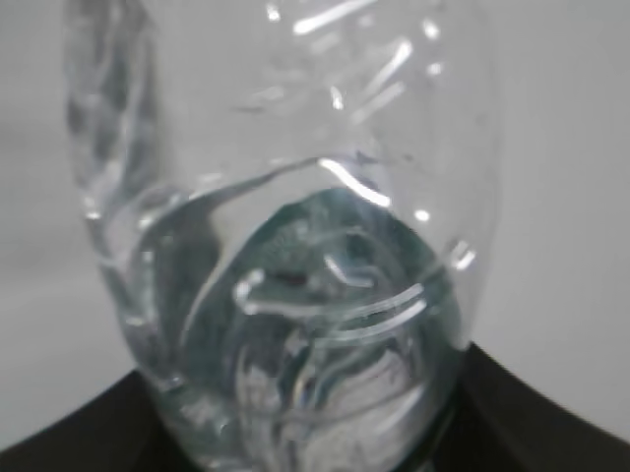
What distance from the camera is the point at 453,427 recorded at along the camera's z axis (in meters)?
0.084

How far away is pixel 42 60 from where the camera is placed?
9.40 inches

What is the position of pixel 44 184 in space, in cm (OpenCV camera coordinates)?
(-12.8, -1.6, 22.8)

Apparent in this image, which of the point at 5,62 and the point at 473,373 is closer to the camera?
the point at 473,373

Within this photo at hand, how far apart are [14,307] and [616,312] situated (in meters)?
0.443

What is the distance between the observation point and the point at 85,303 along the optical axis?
234 mm

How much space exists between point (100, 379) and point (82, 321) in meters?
0.029

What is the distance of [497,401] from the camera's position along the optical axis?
0.247 ft

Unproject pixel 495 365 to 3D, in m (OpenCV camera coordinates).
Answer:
(0.031, 0.026, 0.086)

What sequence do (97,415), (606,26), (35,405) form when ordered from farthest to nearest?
(606,26) > (35,405) > (97,415)

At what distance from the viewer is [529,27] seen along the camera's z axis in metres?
0.392

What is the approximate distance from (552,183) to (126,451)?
0.416m

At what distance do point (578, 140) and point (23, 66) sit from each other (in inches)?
15.45

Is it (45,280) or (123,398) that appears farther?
(45,280)

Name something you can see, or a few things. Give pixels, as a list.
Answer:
- bottle (286, 256)

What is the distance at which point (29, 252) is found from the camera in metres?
0.216

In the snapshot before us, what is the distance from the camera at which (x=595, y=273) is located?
16.34 inches

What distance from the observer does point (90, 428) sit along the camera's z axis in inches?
2.70
